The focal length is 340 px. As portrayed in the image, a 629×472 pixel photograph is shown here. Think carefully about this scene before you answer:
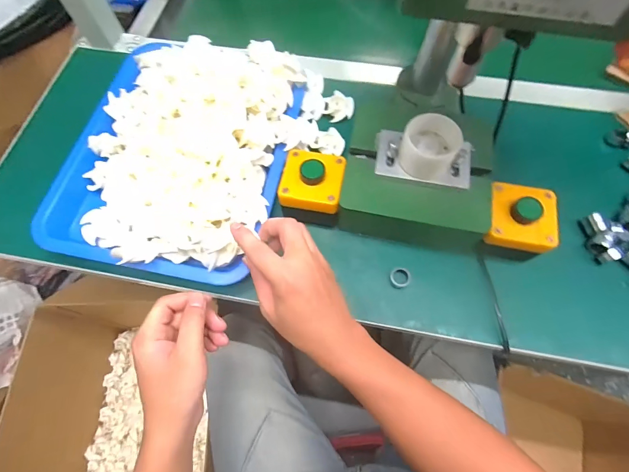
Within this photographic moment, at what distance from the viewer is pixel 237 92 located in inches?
16.30

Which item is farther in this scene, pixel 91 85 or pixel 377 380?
pixel 91 85

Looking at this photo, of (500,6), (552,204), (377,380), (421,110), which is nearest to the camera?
(500,6)

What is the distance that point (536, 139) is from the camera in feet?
1.615

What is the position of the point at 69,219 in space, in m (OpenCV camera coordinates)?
(-0.295, -0.020, 0.408)

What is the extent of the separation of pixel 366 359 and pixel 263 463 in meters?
0.277

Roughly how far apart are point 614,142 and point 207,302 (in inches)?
21.40

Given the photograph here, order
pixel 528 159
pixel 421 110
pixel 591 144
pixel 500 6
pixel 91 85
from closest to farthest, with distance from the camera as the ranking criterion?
1. pixel 500 6
2. pixel 421 110
3. pixel 591 144
4. pixel 528 159
5. pixel 91 85

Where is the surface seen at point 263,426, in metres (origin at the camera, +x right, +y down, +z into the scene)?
(-0.074, 0.277, 0.494)

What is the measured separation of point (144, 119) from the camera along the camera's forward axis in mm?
398

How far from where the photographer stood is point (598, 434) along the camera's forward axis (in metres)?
0.785

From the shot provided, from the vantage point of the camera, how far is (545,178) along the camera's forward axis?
0.492 metres

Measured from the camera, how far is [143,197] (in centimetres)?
38.4

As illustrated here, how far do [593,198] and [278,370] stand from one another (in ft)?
1.731

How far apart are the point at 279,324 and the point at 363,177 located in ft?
0.614

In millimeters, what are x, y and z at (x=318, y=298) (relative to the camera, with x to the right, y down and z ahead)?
(4, 57, 309)

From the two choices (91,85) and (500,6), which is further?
(91,85)

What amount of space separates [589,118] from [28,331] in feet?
3.560

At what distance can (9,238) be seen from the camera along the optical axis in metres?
0.453

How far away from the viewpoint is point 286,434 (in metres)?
0.490

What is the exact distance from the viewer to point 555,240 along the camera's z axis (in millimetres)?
345

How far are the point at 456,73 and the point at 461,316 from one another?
0.243 metres

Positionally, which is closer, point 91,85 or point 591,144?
point 591,144
